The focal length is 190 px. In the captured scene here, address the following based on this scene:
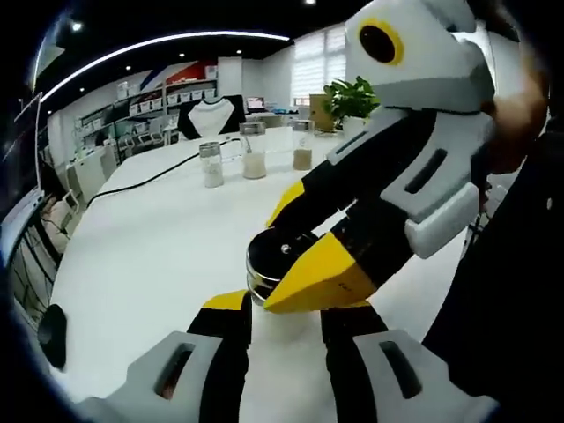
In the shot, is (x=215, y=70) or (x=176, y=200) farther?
(x=215, y=70)

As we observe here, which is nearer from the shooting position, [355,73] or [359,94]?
[359,94]

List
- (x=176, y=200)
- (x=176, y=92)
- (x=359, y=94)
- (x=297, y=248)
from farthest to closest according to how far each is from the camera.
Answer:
(x=176, y=92), (x=359, y=94), (x=176, y=200), (x=297, y=248)

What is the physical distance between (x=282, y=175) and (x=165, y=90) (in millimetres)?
4958

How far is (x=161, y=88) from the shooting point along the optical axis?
3068mm

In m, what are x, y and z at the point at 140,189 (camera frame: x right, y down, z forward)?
(-0.382, -0.052, 0.366)

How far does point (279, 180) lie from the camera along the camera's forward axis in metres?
0.401

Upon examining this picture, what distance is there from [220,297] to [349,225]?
0.246 ft

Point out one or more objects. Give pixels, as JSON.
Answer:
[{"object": "black cable", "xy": [144, 182]}]

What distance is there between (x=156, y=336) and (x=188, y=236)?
0.490 feet

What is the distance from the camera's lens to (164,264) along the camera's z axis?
0.605 ft

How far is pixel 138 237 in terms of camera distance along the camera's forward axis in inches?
8.66

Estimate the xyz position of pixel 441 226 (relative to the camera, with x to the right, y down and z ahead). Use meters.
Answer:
(0.046, 0.005, 0.041)

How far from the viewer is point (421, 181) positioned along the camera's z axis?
0.172 feet

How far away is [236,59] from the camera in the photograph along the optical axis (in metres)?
3.722

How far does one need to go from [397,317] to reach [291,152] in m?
0.572

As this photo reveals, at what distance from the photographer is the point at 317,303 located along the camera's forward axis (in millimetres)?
64

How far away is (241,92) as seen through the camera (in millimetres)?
4229
